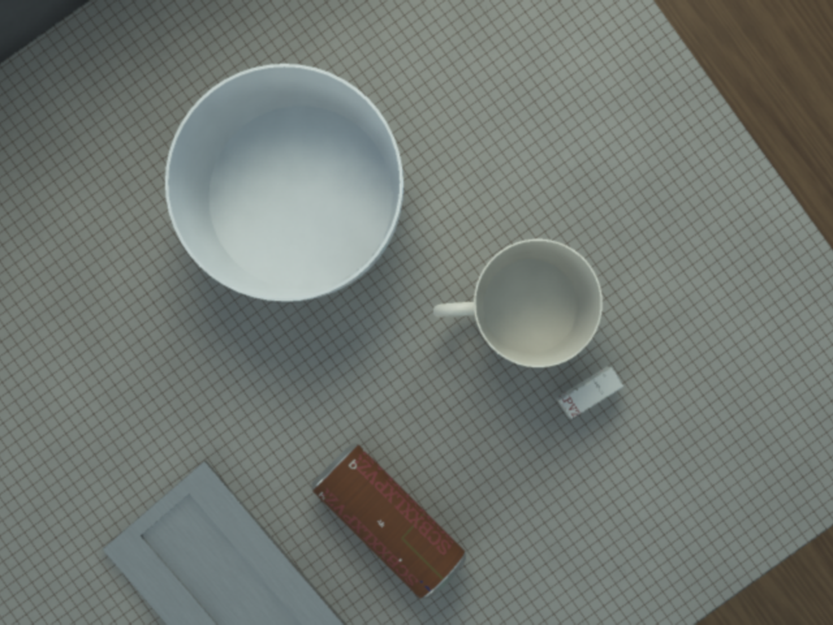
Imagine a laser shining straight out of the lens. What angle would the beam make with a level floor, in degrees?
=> 88°.
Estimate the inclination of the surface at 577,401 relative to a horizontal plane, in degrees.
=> 0°.
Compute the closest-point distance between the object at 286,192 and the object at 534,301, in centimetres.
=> 5.9 centimetres.
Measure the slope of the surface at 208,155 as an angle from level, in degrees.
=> 79°.
